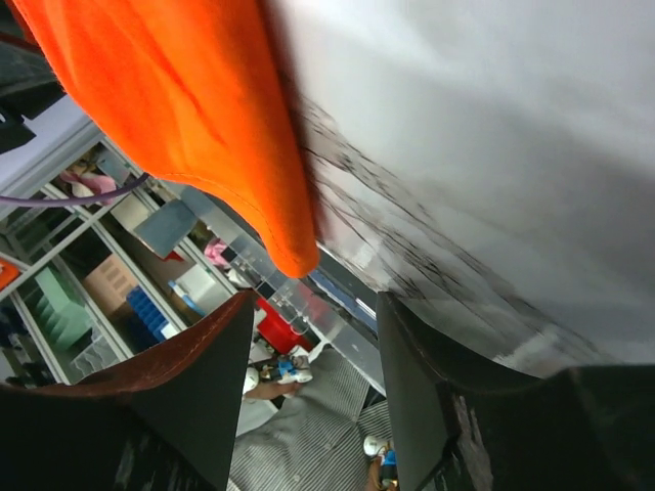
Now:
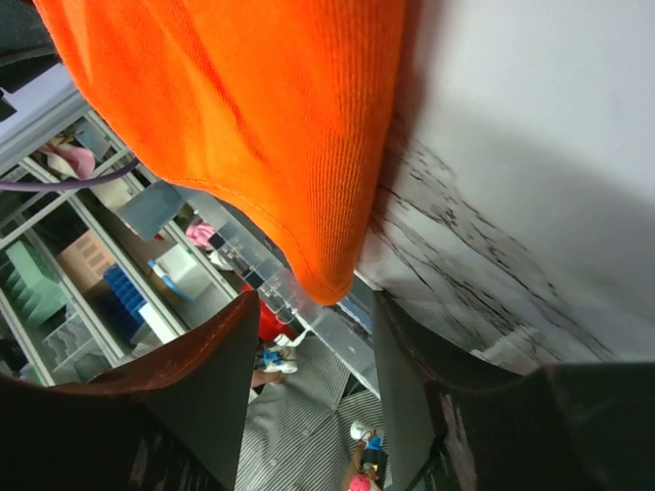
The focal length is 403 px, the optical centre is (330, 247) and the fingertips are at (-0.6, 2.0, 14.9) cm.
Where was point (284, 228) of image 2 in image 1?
[255, 210]
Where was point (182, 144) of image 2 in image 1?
[162, 139]
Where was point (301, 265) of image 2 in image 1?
[271, 242]
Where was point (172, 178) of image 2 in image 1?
[159, 173]
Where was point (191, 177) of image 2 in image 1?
[175, 171]
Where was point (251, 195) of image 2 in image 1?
[225, 182]
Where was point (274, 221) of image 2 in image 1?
[248, 204]
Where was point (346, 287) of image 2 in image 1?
[311, 259]
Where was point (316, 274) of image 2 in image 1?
[280, 246]
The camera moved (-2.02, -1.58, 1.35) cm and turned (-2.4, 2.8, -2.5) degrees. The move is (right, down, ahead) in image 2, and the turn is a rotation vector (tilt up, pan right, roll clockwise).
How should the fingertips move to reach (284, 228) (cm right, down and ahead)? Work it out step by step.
Match in image 1: (255, 210)
Lens distortion: small
With the camera's turn undone = (255, 210) rotated by (2.4, -2.8, 2.5) degrees = (236, 189)
Shift in x = 236 − 284 = -48 px
Pixels from centre = 236 − 330 = -94 px
Depth = (focal length × move right − pixels from centre × move ahead) / shift = (403 × (-2.02) − (-94) × 1.35) / (-48) = (-814.06 − (-126.9)) / (-48) = -687.16 / (-48) = 14.3 cm
Right of the camera = (x − centre x) × depth / focal length = (284 − 330) × 14.3 / 403 = -1.6 cm
Down from the camera = (y − centre y) × depth / focal length = (228 − 247) × 14.3 / 403 = -0.7 cm
Offset = (right, down, depth) − fingertips = (-1.6, -0.7, 14.3) − (-0.6, 2.0, 14.9) = (-1.0, -2.7, -0.6) cm
Between the fingers? no
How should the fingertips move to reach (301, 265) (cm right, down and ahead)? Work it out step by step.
Match in image 1: (271, 242)
Lens distortion: small
With the camera's turn undone = (271, 242) rotated by (2.4, -2.8, 2.5) degrees = (251, 222)
Shift in x = 251 − 301 = -50 px
Pixels from centre = 251 − 330 = -79 px
Depth = (focal length × move right − pixels from centre × move ahead) / shift = (403 × (-2.02) − (-79) × 1.35) / (-50) = (-814.06 − (-106.65)) / (-50) = -707.41 / (-50) = 14.1 cm
Right of the camera = (x − centre x) × depth / focal length = (301 − 330) × 14.1 / 403 = -1.0 cm
Down from the camera = (y − centre y) × depth / focal length = (265 − 247) × 14.1 / 403 = 0.6 cm
Offset = (right, down, depth) − fingertips = (-1.0, 0.6, 14.1) − (-0.6, 2.0, 14.9) = (-0.4, -1.4, -0.8) cm
Between the fingers? maybe
